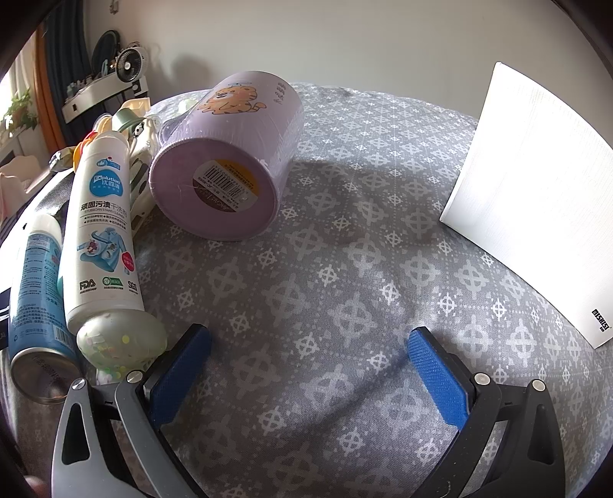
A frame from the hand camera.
Prompt: Give the depth of the purple cup at (230, 153) relative to the camera.
Response: 8.7 centimeters

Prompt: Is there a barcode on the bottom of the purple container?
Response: Yes, on a sticker.

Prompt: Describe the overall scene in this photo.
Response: A gripper with two blue-padded fingers reaches over a table covered with a grey patterned cloth. Spray-can-like containers and a pale purple cylindrical container lie on their sides at the left, among other clutter. A white panel stands at the right, with a plain wall behind the table.

